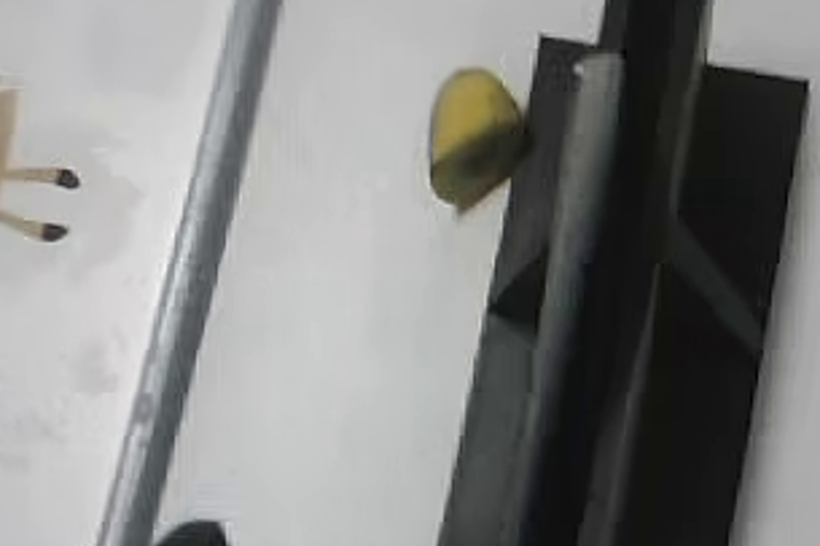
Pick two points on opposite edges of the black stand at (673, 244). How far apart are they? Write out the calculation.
Actual span ≈ 7.8 cm
Edge pixels: (505, 216), (778, 262)
Apparent span = sqrt((778 - 505)^2 + (262 - 216)^2) = 277 px
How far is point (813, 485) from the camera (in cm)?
36.1
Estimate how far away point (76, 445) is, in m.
0.364
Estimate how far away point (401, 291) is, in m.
0.373
